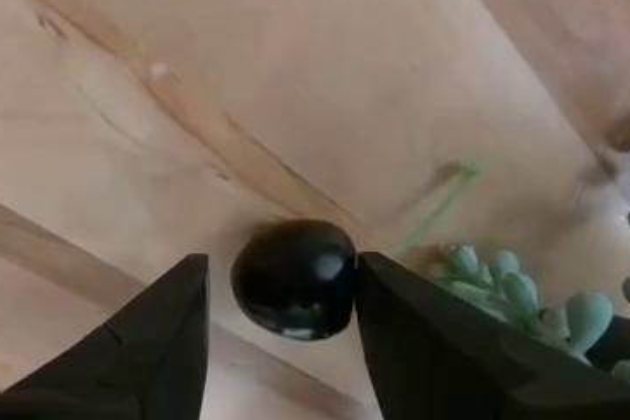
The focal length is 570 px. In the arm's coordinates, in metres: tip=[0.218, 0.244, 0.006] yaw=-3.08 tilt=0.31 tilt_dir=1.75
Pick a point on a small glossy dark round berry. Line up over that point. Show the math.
Small glossy dark round berry: pixel (292, 275)
Spot straight below the gripper: (288, 269)
Offset right in the picture ≈ 0.001 m
Offset up in the picture ≈ -0.001 m
Picture right, in the arm's axes = (cos(yaw), sin(yaw)) = (cos(-3.08), sin(-3.08)) = (-0.998, -0.062)
Picture up, in the arm's axes = (-sin(yaw), cos(yaw)) = (0.062, -0.998)
Move = offset right · picture right + offset up · picture up = 0.001 · (-0.998, -0.062) + (-0.001) · (0.062, -0.998) = (-0.001, 0.001) m
Goal = tip + move = (0.218, 0.244) + (-0.001, 0.001) = (0.217, 0.245) m
Distance to move = √((-0.001)² + 0.001²) = 0.001 m
Already lined up (within 0.02 m)? 0.001 < 0.02, so yes
